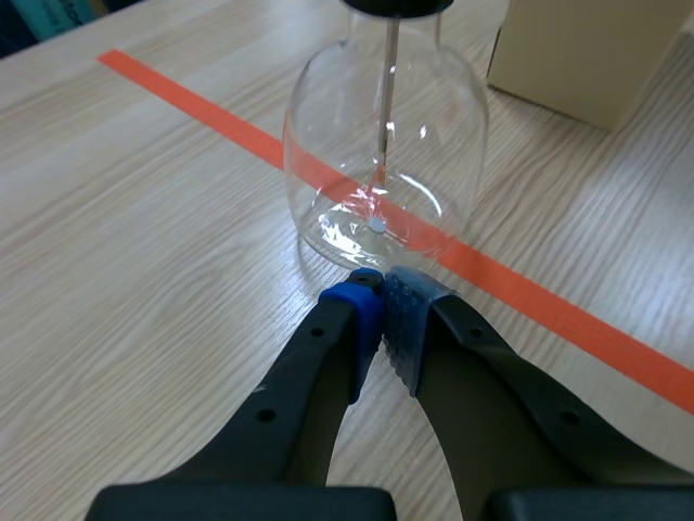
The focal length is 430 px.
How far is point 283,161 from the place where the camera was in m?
0.269

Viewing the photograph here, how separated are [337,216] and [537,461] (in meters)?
0.137

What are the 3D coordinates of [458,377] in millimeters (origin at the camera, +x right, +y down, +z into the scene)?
(25, 25, 100)

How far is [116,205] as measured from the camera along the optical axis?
0.250 m

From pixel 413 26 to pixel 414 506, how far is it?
0.553 ft

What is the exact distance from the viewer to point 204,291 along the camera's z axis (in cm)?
21.4

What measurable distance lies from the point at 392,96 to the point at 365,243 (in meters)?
0.066

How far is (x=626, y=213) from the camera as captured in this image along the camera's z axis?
0.781ft

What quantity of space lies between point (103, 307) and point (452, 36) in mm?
334

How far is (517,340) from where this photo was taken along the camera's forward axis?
0.195 meters

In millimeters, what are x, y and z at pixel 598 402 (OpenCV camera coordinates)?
(103, 55, 177)

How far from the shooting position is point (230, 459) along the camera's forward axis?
6.5 cm

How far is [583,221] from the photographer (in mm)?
235

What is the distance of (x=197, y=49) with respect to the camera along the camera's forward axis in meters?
0.355

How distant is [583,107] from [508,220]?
0.370 ft

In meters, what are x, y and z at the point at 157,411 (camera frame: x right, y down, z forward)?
(-0.082, 0.060, 0.179)

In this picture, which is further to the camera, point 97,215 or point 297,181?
point 97,215

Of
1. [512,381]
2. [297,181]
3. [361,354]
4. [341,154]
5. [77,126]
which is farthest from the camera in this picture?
[77,126]

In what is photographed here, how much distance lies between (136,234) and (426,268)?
161 millimetres

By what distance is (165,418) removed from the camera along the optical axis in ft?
0.582

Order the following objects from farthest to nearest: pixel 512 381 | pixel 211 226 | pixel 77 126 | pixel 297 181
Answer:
pixel 77 126 > pixel 211 226 > pixel 297 181 > pixel 512 381

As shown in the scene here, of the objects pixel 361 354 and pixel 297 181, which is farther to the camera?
pixel 297 181

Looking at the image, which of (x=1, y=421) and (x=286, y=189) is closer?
(x=1, y=421)
